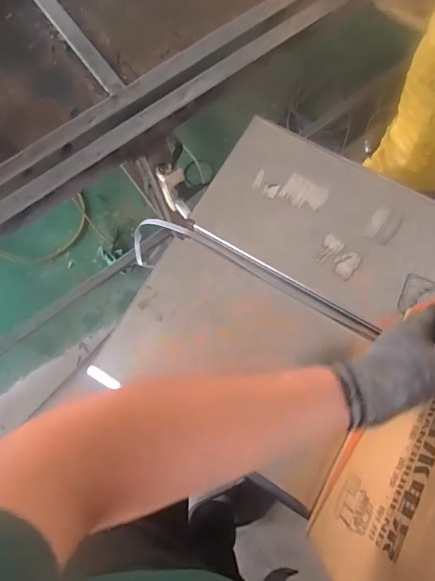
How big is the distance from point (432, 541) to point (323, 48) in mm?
1481

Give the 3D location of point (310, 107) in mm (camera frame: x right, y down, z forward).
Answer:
(350, -692, 1528)

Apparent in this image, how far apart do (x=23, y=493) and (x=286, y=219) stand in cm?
58.3

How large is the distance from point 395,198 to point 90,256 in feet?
3.556

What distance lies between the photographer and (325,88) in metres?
1.476

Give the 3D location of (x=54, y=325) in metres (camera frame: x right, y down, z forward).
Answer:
(-0.530, 0.108, 1.408)

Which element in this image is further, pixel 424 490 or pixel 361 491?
pixel 361 491

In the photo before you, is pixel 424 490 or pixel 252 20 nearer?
pixel 424 490

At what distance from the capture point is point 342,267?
0.717 m

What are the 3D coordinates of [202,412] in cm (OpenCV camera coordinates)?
(-1.2, 9.3, 34.5)

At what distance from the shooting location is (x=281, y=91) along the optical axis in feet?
4.944

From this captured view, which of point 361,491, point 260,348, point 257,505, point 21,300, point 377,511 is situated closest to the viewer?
point 377,511

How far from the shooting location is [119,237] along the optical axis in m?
1.513

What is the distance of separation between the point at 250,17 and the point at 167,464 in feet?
2.562

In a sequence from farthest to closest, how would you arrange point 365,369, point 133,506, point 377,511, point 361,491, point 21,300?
point 21,300
point 361,491
point 377,511
point 365,369
point 133,506

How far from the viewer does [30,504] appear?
282mm

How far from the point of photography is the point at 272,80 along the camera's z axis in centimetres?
148.1

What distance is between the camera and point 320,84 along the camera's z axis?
4.828 feet

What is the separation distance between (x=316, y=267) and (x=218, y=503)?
2.872 ft

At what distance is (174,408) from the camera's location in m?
0.336

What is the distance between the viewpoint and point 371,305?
0.697m

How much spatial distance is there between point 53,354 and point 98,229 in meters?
0.451

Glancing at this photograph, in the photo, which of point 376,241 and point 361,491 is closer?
point 361,491
